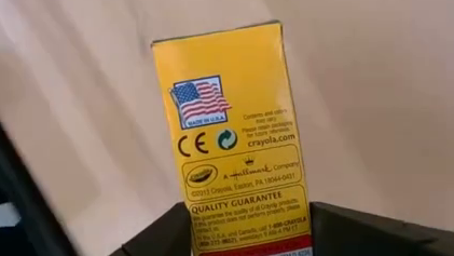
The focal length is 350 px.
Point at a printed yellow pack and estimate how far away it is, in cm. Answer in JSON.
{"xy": [220, 68], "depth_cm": 9.3}
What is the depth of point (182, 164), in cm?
9.5
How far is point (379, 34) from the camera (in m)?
0.140
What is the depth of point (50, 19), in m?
0.193
